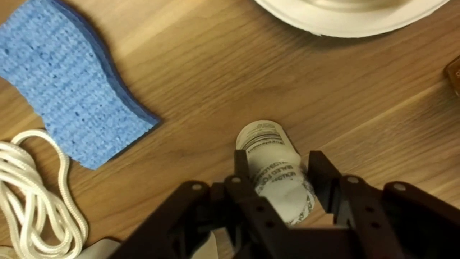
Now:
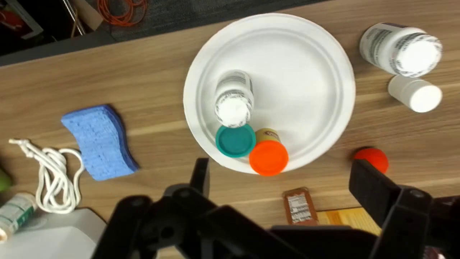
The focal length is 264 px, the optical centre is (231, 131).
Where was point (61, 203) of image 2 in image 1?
[55, 242]
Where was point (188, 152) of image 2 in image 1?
[238, 50]
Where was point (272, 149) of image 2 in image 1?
out of view
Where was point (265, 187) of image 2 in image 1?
[407, 71]
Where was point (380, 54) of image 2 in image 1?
out of view
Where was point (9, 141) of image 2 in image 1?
out of view
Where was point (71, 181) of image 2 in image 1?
[56, 194]
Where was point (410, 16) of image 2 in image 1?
out of view
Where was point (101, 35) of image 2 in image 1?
hidden
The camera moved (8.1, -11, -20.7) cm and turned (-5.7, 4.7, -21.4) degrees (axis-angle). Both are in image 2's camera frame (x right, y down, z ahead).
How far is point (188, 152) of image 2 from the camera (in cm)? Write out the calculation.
Same point in image 1: (238, 50)
Lens distortion: small
With the camera's turn undone = (238, 50) rotated by (5.7, -4.7, 21.4) degrees = (252, 26)
Shift in y = 26 - 152 = -126 px
Pixels from centre = 26 - 131 = -105 px
Depth = (focal length * move down - pixels from centre * move ahead) / shift = (264 * (-11) - (-105) * (-20.7)) / (-126) = (-2904 - 2173.5) / (-126) = -5077.5 / (-126) = 40.3 cm
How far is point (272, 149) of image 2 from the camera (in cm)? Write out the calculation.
Same point in image 1: out of view, so can't triangulate
Depth by eye ≈ 33.3 cm
